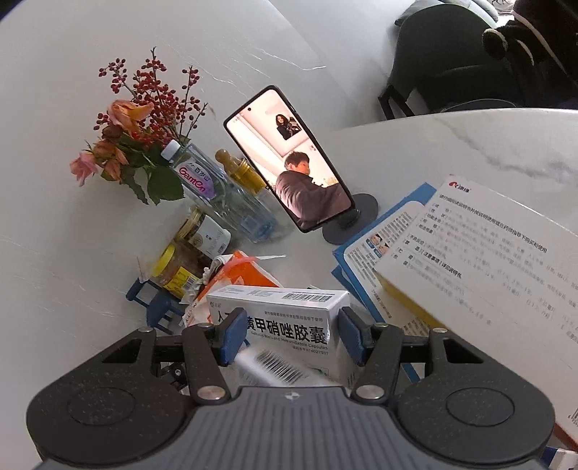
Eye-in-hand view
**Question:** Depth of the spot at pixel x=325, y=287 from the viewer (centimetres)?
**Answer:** 31.3

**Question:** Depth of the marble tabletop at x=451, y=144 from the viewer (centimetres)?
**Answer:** 30.4

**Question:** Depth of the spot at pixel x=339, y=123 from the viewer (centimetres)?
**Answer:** 73.5

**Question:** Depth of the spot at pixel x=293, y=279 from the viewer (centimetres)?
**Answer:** 36.0

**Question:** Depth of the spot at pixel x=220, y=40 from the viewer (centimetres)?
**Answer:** 49.4

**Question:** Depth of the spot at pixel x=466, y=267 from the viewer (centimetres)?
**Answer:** 13.3

